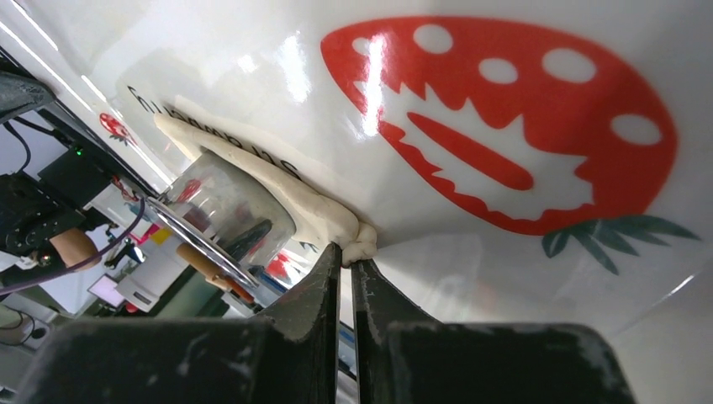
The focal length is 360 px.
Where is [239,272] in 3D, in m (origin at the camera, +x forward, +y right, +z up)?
(0.161, -0.052, -0.030)

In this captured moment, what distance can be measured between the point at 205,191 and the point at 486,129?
0.391ft

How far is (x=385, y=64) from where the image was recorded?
0.064m

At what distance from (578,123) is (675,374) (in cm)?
7.7

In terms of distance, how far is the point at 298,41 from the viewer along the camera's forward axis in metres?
0.073

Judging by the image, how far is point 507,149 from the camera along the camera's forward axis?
0.063 metres

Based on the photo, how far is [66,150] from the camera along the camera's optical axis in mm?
483

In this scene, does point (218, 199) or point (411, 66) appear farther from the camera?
point (218, 199)

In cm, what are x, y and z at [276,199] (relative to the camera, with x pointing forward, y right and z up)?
(15.3, -3.4, 0.2)

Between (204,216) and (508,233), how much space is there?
0.371 feet

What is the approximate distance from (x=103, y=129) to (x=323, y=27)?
0.305m

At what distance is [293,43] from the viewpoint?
0.244ft

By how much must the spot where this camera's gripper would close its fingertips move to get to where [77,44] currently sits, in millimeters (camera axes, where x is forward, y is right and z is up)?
(17, -125, 94)

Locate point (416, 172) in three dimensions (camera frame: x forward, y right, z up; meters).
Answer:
(0.085, 0.014, 0.007)

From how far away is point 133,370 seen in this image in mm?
31

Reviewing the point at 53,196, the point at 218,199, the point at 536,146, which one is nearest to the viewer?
the point at 536,146

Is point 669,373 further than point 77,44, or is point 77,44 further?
point 77,44

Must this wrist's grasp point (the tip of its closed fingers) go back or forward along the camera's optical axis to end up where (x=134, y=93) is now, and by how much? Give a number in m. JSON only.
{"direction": "forward", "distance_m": 0.023}

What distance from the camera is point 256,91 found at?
0.327ft

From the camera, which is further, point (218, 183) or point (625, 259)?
point (218, 183)

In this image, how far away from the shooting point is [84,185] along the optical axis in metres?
0.461

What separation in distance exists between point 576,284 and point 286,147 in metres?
0.088

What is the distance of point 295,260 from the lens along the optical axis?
0.242 m

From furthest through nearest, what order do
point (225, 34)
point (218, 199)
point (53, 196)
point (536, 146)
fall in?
point (53, 196), point (218, 199), point (225, 34), point (536, 146)

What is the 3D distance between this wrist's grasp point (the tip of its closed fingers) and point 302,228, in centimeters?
2.6

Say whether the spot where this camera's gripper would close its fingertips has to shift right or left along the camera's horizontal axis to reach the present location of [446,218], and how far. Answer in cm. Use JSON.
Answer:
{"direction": "right", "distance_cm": 2.7}
